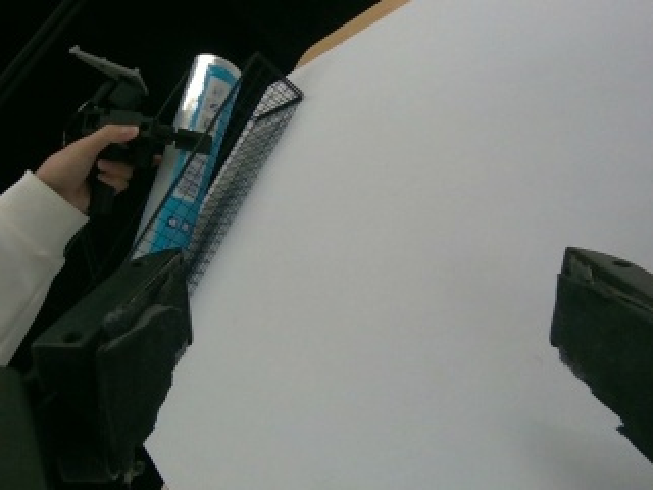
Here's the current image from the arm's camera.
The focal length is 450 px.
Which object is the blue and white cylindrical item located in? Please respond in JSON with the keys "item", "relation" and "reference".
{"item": "blue and white cylindrical item", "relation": "in", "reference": "black wire basket"}
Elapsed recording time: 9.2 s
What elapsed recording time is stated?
9.2 s
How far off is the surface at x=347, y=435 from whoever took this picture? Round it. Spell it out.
twenty-three centimetres
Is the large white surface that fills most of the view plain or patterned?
The large white surface is plain.
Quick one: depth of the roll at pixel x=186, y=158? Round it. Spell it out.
fifty-one centimetres
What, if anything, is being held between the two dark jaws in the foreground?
The two jaws in the foreground are open and are holding nothing.
